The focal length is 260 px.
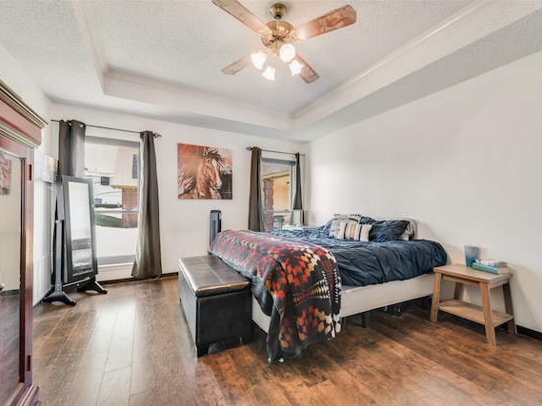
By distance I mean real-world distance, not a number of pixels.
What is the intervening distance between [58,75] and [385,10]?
3.23m

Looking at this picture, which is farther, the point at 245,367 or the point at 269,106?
the point at 269,106

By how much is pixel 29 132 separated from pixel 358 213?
12.4 ft

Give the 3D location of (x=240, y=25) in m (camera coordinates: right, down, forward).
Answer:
(-0.27, -1.60, 2.31)

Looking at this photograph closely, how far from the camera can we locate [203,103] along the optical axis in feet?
12.3

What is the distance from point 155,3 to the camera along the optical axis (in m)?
2.08

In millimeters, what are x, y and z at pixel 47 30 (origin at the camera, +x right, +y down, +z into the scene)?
(-1755, -1355, 2062)

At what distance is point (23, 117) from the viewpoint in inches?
47.1

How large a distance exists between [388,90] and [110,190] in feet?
13.3

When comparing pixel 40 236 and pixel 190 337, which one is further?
pixel 40 236

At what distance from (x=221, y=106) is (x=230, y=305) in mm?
2959

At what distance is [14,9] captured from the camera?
6.02 ft

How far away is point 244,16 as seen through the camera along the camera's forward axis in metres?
1.79

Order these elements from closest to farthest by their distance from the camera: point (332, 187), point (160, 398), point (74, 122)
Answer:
point (160, 398)
point (74, 122)
point (332, 187)

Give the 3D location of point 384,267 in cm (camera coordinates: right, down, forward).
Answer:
(103, 59, 230)

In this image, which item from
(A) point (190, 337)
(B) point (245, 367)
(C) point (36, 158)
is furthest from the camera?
(C) point (36, 158)

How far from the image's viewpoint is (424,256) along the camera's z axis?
2.61 meters

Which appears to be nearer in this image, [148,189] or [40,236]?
[40,236]

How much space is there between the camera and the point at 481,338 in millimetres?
2119

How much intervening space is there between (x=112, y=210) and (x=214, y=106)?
2.15 m

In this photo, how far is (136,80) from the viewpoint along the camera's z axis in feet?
10.8

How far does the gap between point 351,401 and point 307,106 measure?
12.4ft

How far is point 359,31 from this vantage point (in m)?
2.35
